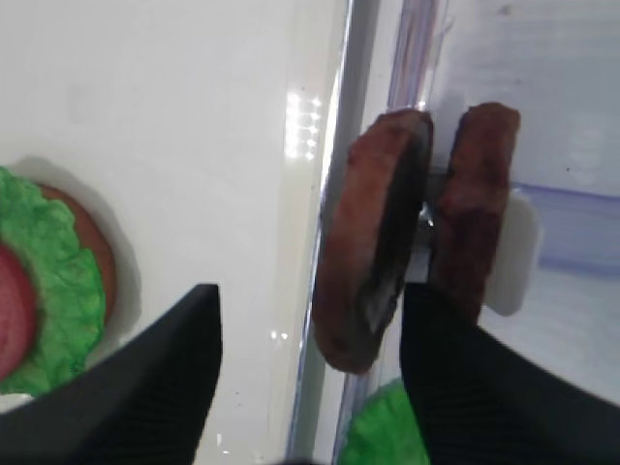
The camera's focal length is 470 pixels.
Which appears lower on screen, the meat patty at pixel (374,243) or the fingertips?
In the picture, the fingertips appear lower than the meat patty at pixel (374,243).
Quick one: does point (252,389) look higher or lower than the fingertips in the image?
Point (252,389) is lower in the image.
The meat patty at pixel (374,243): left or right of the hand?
Should be right.
